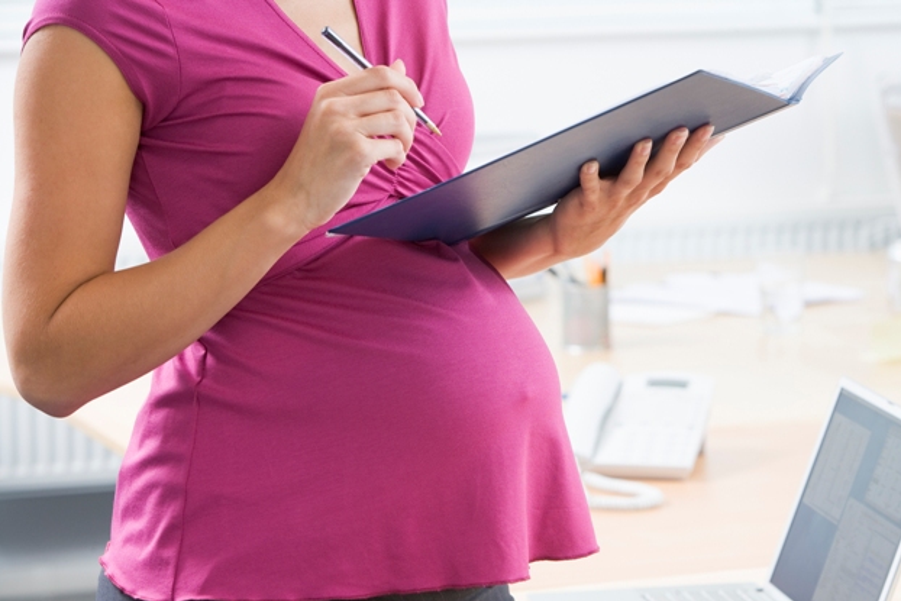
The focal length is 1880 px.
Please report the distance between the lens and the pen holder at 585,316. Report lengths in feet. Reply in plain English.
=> The z-distance from the camera to the pen holder at 585,316 is 8.8 ft.
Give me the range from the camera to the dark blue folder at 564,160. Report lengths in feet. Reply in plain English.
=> From the lens, the dark blue folder at 564,160 is about 4.9 ft away.
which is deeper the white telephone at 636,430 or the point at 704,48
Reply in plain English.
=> Comparing the point at 704,48 and the white telephone at 636,430, the more distant object is the point at 704,48.
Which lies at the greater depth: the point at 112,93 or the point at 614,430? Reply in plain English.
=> Comparing the point at 614,430 and the point at 112,93, the more distant object is the point at 614,430.
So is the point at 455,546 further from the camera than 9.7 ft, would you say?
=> no
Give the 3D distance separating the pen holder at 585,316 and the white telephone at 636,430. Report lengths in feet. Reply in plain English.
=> Between the pen holder at 585,316 and the white telephone at 636,430, the distance is 1.7 ft.
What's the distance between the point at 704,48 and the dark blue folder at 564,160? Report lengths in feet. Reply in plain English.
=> The point at 704,48 and the dark blue folder at 564,160 sit about 7.8 ft from each other.
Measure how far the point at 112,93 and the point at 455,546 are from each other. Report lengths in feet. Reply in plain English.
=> The estimated distance from the point at 455,546 to the point at 112,93 is 1.4 ft.
